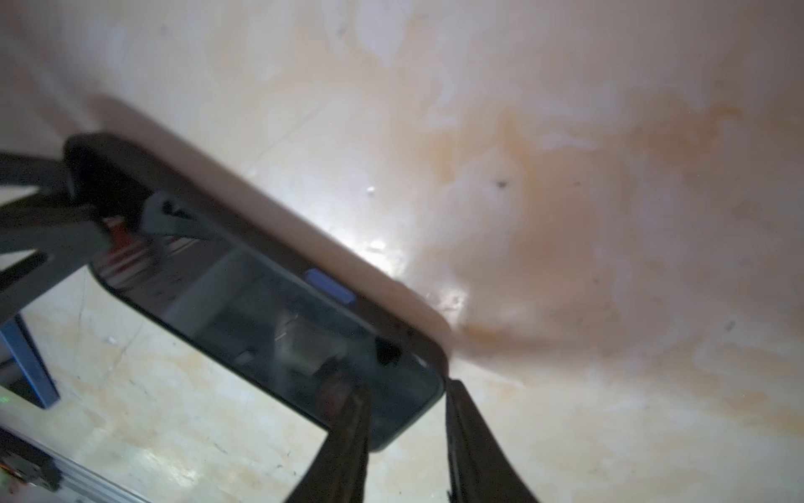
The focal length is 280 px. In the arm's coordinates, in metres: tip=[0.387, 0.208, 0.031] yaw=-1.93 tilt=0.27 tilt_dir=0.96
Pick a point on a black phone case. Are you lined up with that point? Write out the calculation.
Black phone case: at (344, 289)
Going straight down, the gripper lands at: (411, 382)
Gap right in the image ≈ -0.026 m
Gap up in the image ≈ 0.031 m
Image right, in the arm's axes = (cos(yaw), sin(yaw)) = (cos(-1.93), sin(-1.93)) = (-0.352, -0.936)
Image up, in the arm's axes = (-sin(yaw), cos(yaw)) = (0.936, -0.352)
Move = gap right · image right + gap up · image up = -0.026 · (-0.352, -0.936) + 0.031 · (0.936, -0.352) = (0.038, 0.013) m
New position = tip + move = (0.387, 0.208) + (0.038, 0.013) = (0.425, 0.221) m
Length of the move = √(0.038² + 0.013²) = 0.040 m
Lined up (within 0.02 m)? 0.040 ≥ 0.02, so no
